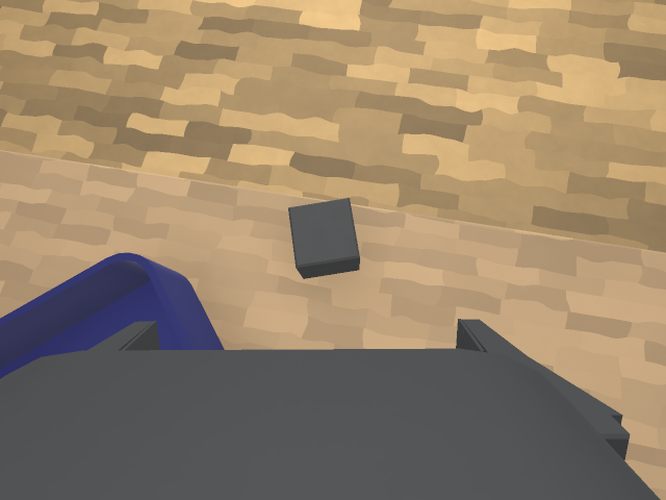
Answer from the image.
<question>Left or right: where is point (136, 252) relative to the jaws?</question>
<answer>left</answer>
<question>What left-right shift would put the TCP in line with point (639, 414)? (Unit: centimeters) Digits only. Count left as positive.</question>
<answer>-22.0</answer>
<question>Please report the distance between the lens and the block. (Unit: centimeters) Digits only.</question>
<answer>27.2</answer>
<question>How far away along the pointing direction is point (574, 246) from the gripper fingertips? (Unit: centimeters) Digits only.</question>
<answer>19.5</answer>
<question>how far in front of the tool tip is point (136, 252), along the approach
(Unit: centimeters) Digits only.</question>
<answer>20.6</answer>
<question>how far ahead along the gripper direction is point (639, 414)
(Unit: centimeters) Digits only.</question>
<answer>13.6</answer>
